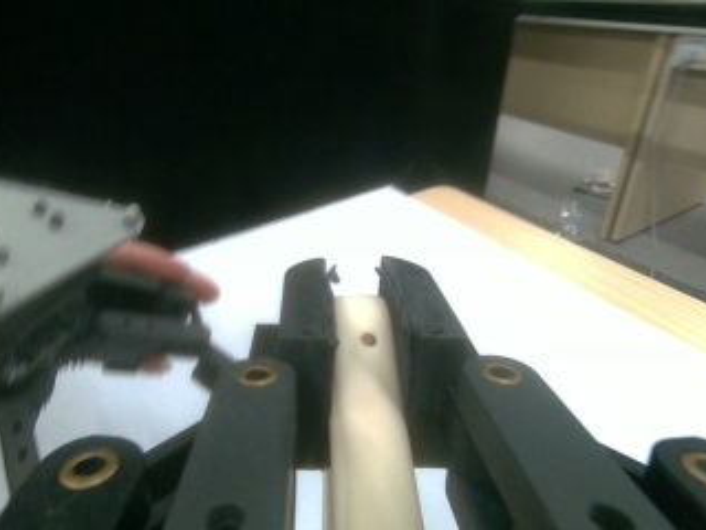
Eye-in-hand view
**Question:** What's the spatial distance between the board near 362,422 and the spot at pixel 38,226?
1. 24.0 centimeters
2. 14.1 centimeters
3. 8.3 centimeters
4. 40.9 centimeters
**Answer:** 2.

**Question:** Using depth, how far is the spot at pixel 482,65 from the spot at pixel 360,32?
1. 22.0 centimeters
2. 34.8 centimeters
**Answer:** 2.

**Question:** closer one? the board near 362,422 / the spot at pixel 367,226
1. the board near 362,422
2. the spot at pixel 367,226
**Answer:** 1.

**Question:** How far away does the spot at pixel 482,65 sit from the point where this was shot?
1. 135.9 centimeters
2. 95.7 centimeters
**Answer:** 1.

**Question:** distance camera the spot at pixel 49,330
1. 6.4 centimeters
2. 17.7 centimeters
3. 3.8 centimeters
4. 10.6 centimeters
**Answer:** 2.

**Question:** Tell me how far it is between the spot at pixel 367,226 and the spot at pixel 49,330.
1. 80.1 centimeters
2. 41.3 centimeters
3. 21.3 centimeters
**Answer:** 2.

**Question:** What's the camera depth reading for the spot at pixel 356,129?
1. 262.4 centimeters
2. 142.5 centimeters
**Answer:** 2.

